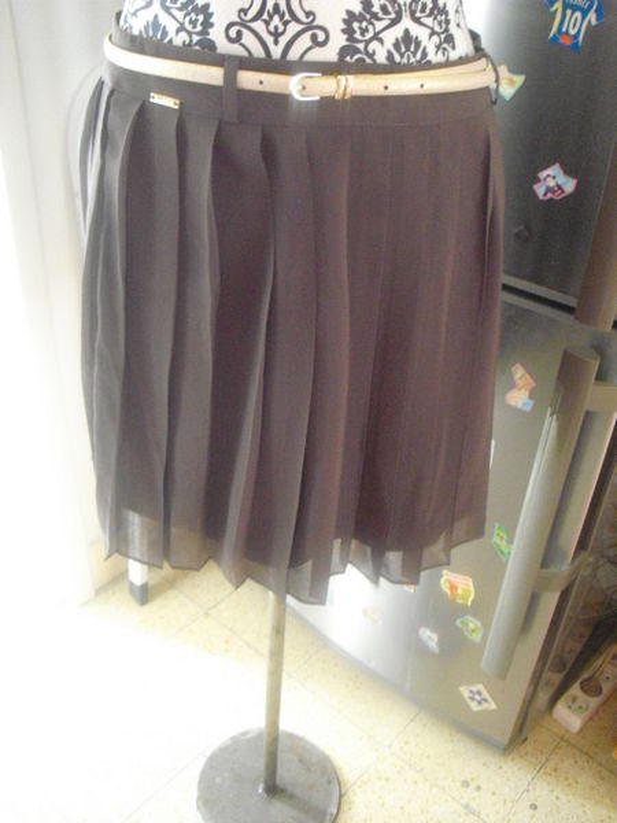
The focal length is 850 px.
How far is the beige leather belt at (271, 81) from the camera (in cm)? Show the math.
Opposite edges: (109, 63), (497, 83)
Actual size ≈ 30.8 cm
Size in the image = √((497 - 109)² + (83 - 63)²) = 389 px
Distance = focal length × actual size / size in the image = 850 × 30.8 / 389 = 67.3 cm
